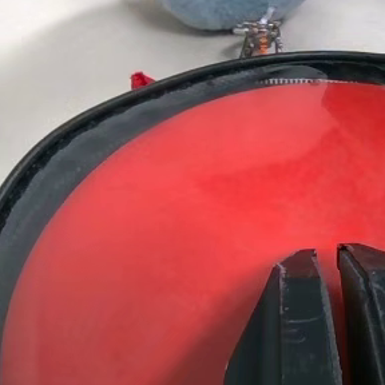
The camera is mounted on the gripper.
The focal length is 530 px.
Operator: Pixel (217, 333) to the red paddle near (291, 230), how far?
Robot: 3 centimetres
Operator: Pixel (51, 142) to pixel (256, 257), how far?
Robot: 6 centimetres
Operator: Pixel (40, 158) to pixel (121, 374), how far?
Robot: 6 centimetres
Operator: Pixel (47, 329) to pixel (374, 226), how far?
Robot: 7 centimetres
Operator: What's farther from the viewpoint: pixel (217, 333) or pixel (51, 142)?
Robot: pixel (51, 142)
